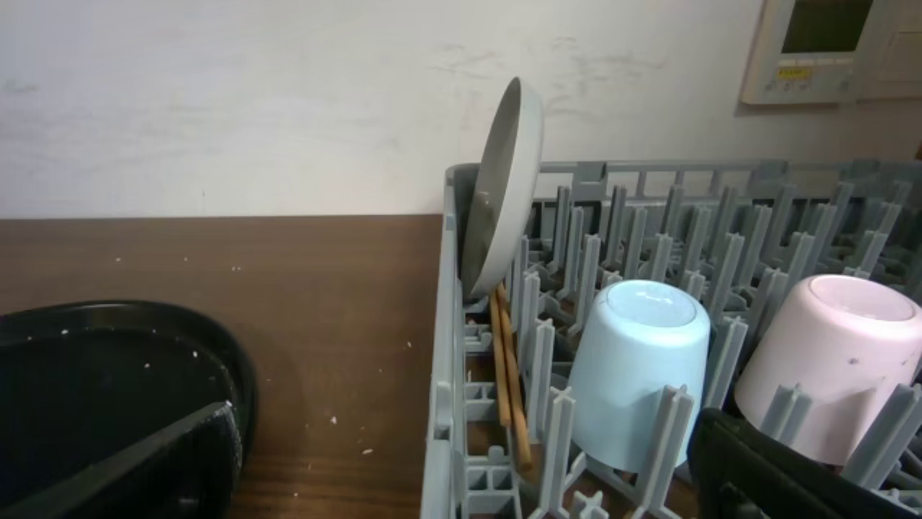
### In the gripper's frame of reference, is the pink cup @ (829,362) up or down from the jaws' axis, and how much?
73 millimetres down

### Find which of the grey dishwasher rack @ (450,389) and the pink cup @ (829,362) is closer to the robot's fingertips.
The grey dishwasher rack

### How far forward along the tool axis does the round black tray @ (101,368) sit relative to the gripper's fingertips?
224 millimetres

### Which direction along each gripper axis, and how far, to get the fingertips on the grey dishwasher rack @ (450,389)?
3 millimetres to the left / 66 millimetres down / 90 millimetres forward

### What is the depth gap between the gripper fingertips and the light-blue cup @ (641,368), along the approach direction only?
111 millimetres

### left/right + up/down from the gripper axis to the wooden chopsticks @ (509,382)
34 millimetres to the right / 135 millimetres down

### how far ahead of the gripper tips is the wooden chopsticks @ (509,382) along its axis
178 millimetres

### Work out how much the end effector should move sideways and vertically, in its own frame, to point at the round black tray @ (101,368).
284 millimetres to the left / 161 millimetres down

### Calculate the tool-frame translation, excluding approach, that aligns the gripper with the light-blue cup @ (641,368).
88 millimetres to the right / 70 millimetres down

